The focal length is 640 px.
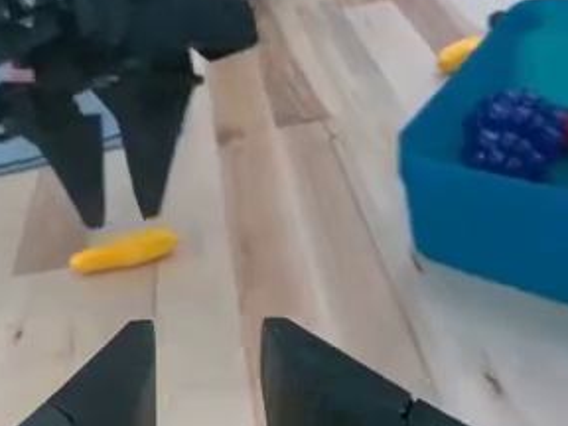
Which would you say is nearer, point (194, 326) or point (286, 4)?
point (194, 326)

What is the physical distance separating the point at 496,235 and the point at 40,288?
241 mm

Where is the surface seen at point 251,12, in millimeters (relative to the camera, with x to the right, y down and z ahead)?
(-17, -96, 312)

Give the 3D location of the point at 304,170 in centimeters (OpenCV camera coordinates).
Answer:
(1.1, -2.7, 42.5)

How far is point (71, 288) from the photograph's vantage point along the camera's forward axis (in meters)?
0.35

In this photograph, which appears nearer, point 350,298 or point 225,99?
point 350,298

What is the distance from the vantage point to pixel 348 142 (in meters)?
0.45

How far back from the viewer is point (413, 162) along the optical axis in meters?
0.32

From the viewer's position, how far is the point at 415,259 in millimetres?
355

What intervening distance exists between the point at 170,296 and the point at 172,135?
3.46 inches

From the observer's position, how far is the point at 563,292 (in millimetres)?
319

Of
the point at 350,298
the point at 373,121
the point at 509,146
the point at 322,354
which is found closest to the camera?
the point at 322,354

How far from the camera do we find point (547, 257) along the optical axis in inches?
12.18

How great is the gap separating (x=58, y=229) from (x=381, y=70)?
278mm

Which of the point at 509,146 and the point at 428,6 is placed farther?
the point at 428,6

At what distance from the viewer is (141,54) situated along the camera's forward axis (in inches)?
11.95

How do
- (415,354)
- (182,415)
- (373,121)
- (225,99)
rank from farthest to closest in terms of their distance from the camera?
(225,99) → (373,121) → (415,354) → (182,415)

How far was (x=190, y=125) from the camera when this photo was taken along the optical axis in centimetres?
48.3

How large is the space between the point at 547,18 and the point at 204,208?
238 mm

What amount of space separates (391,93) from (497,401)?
261 mm

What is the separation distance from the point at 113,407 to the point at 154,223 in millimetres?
331

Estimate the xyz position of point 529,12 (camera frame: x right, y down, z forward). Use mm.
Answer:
(145, -121, 430)

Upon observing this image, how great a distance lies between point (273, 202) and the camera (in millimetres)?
402
